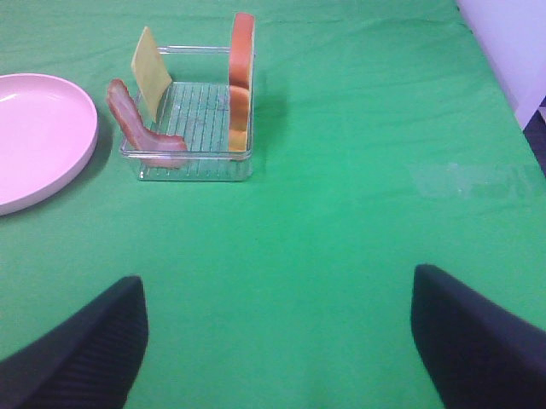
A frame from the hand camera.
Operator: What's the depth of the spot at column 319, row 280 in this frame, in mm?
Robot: Somewhere near 384 mm.
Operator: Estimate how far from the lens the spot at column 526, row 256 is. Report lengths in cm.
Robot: Estimated at 40.5 cm.
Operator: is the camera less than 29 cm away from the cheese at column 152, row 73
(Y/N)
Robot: N.
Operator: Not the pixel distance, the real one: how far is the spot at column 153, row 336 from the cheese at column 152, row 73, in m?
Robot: roughly 0.308 m
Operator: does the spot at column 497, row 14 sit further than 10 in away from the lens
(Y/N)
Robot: Y.
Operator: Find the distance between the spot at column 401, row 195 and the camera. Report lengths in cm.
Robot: Close to 45.0 cm.
